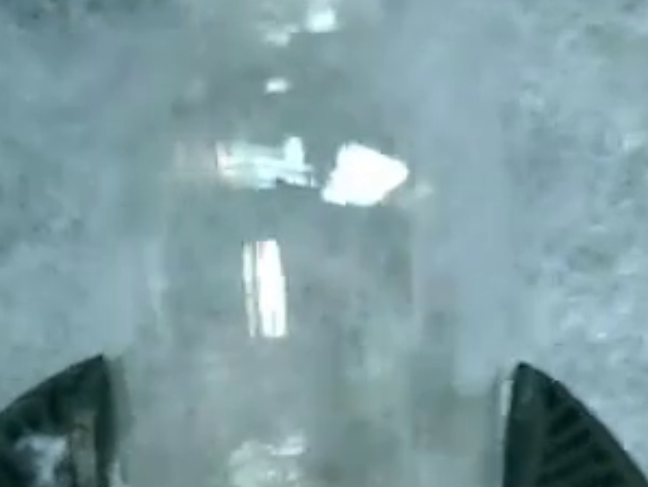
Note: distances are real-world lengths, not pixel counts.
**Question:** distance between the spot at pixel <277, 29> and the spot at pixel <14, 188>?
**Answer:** Approx. 38 mm

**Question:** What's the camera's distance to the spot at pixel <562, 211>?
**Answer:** Approx. 122 mm

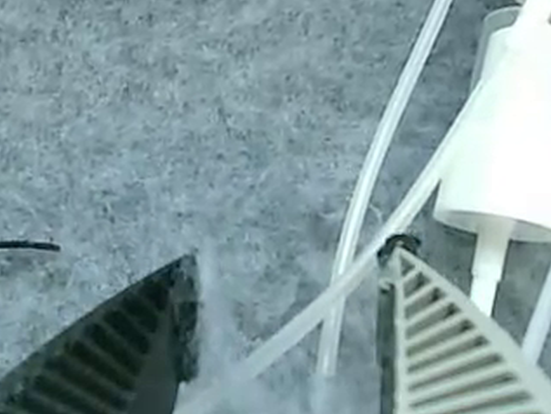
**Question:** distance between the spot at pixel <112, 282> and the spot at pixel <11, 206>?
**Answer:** Approx. 30 mm

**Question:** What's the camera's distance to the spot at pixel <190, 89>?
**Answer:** Approx. 171 mm

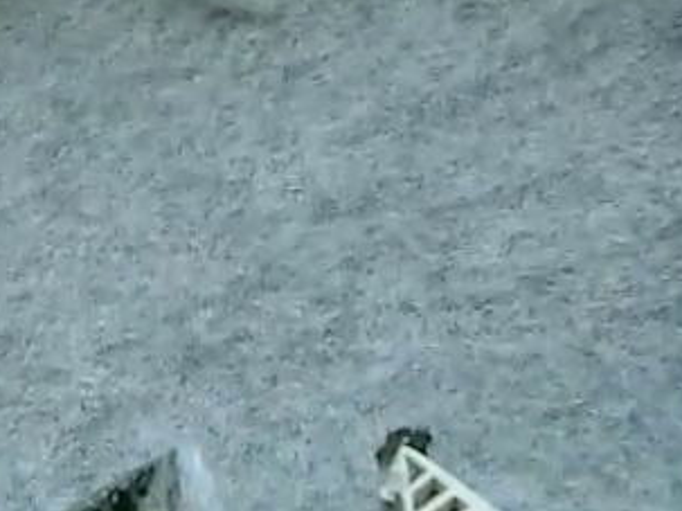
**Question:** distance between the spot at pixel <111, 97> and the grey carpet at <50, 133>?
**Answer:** Approx. 20 mm

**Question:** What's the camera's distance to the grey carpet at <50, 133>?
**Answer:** Approx. 277 mm

